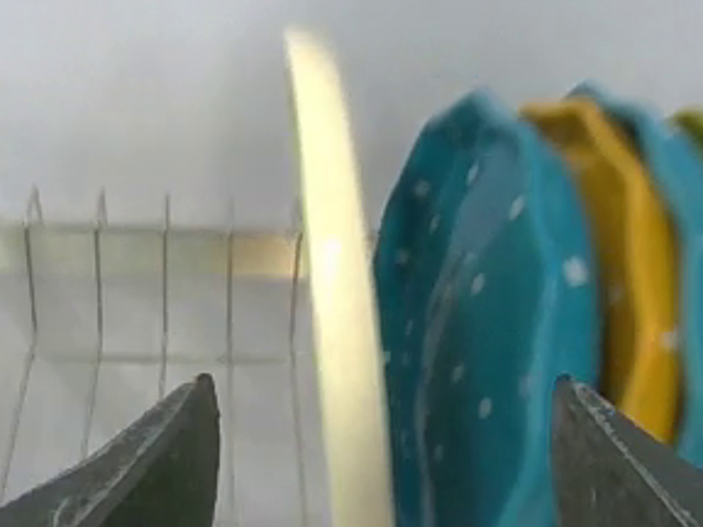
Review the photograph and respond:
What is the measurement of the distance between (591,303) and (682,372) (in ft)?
0.105

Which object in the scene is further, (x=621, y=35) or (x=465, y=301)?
(x=621, y=35)

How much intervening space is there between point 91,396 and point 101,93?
18.7 centimetres

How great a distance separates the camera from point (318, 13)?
0.425 m

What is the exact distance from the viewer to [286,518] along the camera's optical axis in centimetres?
64.8

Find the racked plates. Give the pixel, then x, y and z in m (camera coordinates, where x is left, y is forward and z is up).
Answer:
[484,323], at (-0.045, 0.321, -0.020)

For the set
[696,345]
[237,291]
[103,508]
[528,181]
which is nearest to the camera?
[103,508]

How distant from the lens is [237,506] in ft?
2.078

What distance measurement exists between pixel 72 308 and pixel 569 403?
0.402 m

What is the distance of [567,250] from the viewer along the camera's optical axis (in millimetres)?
274

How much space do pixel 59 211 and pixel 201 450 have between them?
36.6 cm

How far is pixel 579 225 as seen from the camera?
0.285 m

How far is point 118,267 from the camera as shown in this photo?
46.3 centimetres

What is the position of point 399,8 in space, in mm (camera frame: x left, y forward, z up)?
(-22, 428, 114)

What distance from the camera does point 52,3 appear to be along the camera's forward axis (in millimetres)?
408

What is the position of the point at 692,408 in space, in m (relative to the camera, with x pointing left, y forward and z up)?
(-0.097, 0.265, -0.041)

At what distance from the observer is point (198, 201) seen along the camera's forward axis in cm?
48.0

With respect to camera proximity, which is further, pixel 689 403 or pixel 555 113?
pixel 555 113
